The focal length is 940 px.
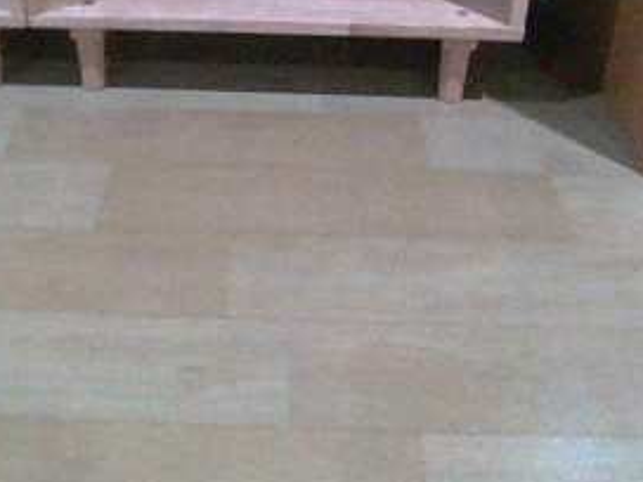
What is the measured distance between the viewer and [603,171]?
1.08 m

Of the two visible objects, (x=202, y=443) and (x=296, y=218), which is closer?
(x=202, y=443)

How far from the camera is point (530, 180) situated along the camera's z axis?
1.05 meters

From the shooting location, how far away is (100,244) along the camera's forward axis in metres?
0.94

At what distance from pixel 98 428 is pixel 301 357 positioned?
0.605ft

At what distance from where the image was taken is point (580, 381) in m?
0.83

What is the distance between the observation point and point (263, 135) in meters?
1.10

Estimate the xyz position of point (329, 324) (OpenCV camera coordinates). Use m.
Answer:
(0.006, 0.075, 0.874)

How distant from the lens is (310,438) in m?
0.77

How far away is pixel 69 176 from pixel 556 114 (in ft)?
1.92

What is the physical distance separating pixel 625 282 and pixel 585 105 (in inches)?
12.59

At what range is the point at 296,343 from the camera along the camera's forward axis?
853 mm

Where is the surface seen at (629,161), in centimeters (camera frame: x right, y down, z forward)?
(34.5, -9.1, 108.8)

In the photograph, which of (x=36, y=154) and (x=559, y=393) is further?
(x=36, y=154)

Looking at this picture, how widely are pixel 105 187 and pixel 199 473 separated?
39.0 cm

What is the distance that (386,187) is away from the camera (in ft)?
3.40

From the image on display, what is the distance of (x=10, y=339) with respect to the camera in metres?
0.83

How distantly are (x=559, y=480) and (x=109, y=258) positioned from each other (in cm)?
45.5

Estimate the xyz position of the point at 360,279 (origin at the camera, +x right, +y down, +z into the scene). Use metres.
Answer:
(0.036, 0.036, 0.922)

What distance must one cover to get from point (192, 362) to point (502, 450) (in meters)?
0.26
